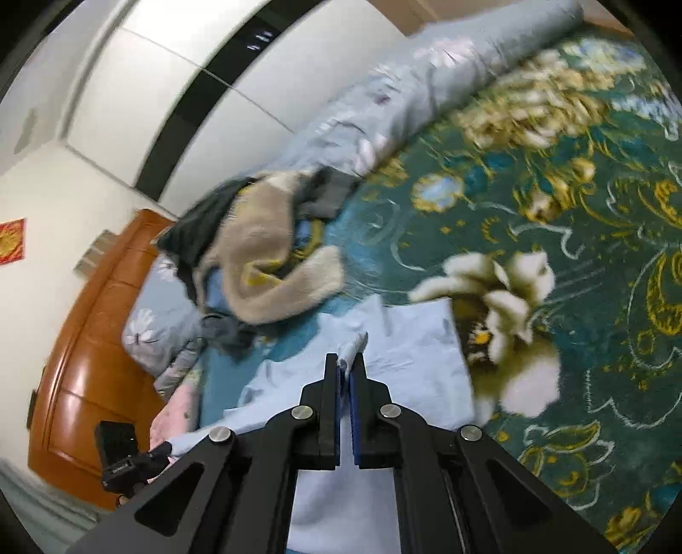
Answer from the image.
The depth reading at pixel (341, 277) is 35 cm.
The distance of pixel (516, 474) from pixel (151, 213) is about 201 cm.
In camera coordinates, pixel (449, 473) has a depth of 6 cm.
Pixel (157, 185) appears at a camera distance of 152 cm.
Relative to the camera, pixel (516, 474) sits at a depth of 4 cm.
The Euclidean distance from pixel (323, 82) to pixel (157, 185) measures 142 cm.
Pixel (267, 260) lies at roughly 45 cm from the camera.
